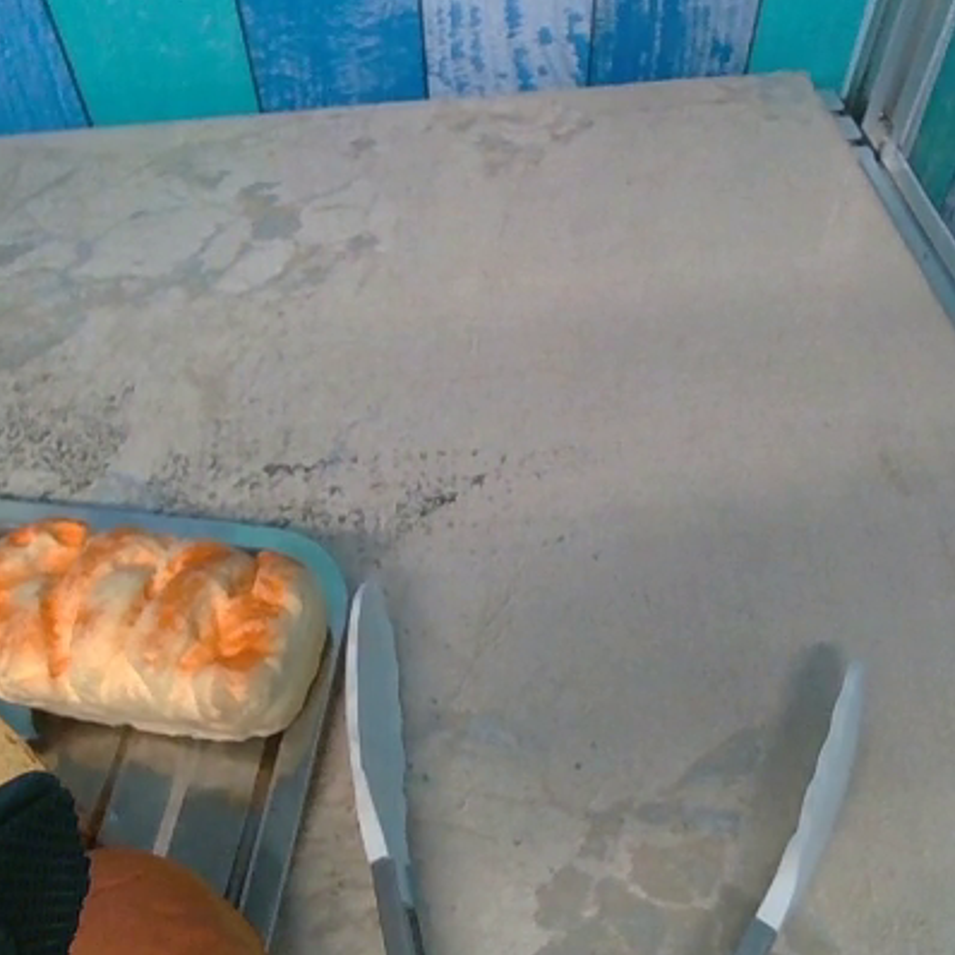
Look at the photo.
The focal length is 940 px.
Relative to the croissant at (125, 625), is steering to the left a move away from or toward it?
toward
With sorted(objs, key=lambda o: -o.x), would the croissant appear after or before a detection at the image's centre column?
after
